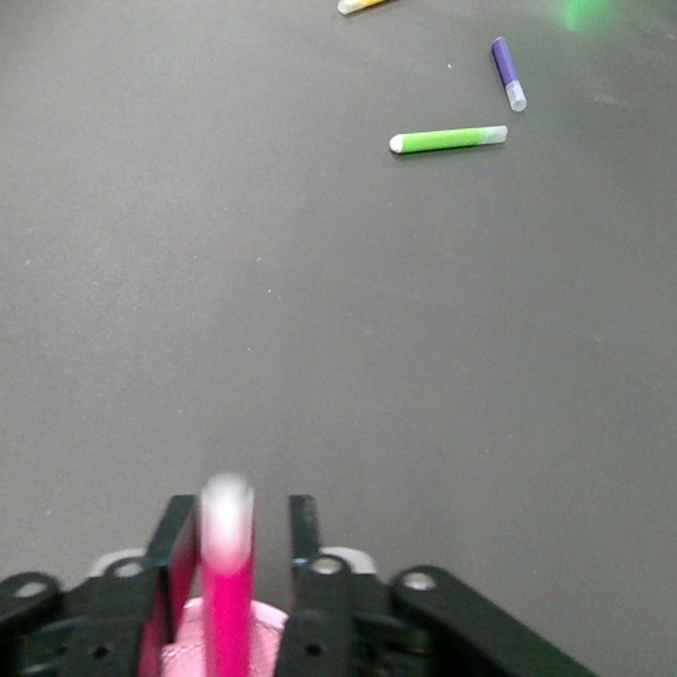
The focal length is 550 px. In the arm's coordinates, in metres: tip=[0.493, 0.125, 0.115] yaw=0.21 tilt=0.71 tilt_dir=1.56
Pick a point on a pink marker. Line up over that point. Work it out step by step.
Pink marker: pixel (229, 593)
Spot straight below the gripper: (243, 551)
Offset right in the image: about -0.005 m
Offset up in the image: about -0.013 m
Image right, in the arm's axes = (cos(yaw), sin(yaw)) = (cos(0.21), sin(0.21)) = (0.978, 0.208)
Image up, in the arm's axes = (-sin(yaw), cos(yaw)) = (-0.208, 0.978)
Move = offset right * image right + offset up * image up = -0.005 * (0.978, 0.208) + (-0.013) * (-0.208, 0.978) = (-0.002, -0.014) m
New position = tip + move = (0.493, 0.125) + (-0.002, -0.014) = (0.491, 0.111) m
Length of the move = sqrt((-0.002)^2 + (-0.014)^2) = 0.014 m
Lined up before the move (within 0.02 m)? 0.014 < 0.02, so yes
